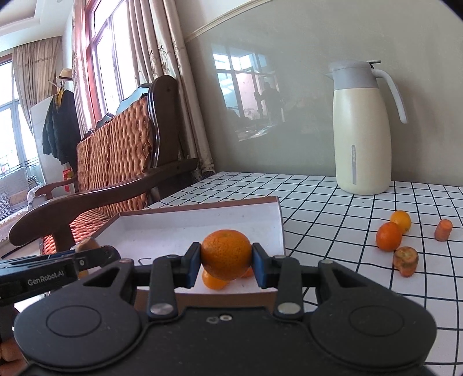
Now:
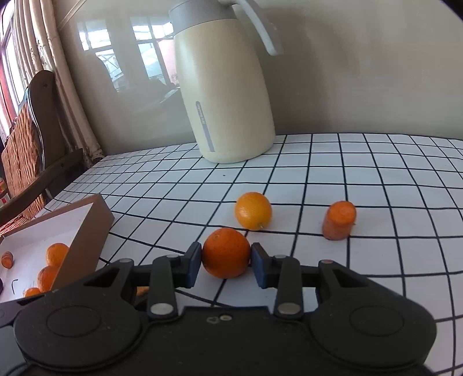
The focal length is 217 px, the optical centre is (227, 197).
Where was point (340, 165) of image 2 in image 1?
[434, 204]
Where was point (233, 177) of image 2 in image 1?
[370, 204]
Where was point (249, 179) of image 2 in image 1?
[382, 207]
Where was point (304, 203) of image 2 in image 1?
[421, 223]
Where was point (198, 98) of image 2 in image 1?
[353, 142]
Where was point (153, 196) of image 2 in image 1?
[310, 209]
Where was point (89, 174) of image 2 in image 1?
[211, 183]
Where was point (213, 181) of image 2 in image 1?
[357, 205]
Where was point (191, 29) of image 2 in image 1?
[354, 90]
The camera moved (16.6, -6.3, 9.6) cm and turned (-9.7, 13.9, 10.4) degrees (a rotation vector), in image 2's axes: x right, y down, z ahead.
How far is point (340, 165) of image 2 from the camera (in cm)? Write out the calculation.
Same point in image 1: (434, 204)
Lens distortion: too large to triangulate
Depth by eye: about 25.1 cm
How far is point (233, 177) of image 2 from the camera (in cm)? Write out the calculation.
Same point in image 1: (370, 204)
Lens distortion: too large to triangulate
Depth by eye: about 29.6 cm
